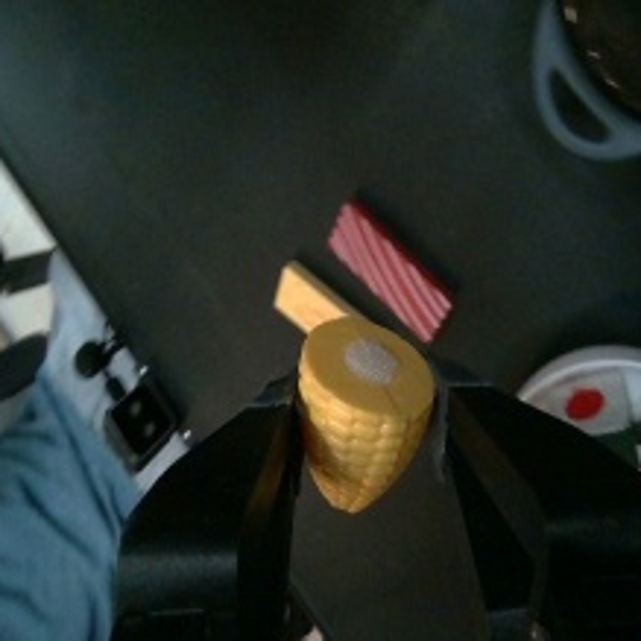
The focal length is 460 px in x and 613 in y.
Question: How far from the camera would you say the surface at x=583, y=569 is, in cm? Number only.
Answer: 6.9

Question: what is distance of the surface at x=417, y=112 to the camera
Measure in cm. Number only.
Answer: 26.6

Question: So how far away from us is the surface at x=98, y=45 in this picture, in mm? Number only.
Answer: 390

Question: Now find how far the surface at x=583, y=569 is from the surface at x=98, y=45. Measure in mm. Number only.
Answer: 441

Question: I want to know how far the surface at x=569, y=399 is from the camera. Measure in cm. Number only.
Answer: 25.4

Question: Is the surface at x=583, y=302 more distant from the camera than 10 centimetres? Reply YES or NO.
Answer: YES.

